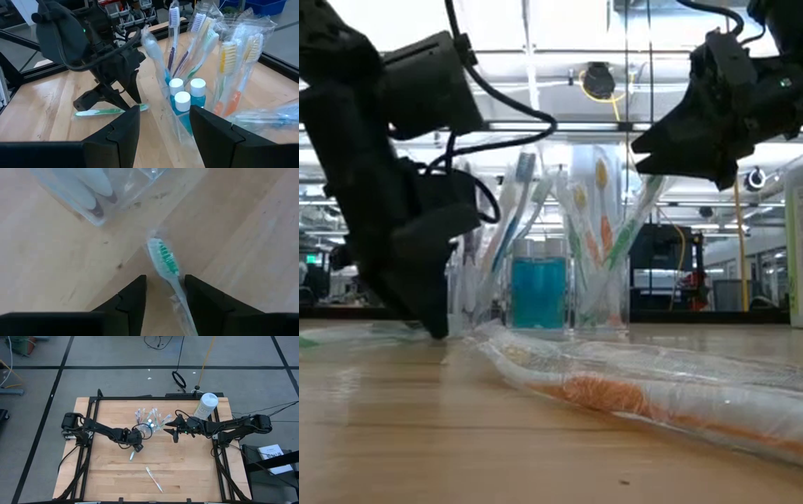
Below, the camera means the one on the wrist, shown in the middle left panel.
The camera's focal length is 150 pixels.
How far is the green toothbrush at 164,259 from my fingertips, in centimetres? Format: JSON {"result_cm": 1.6}
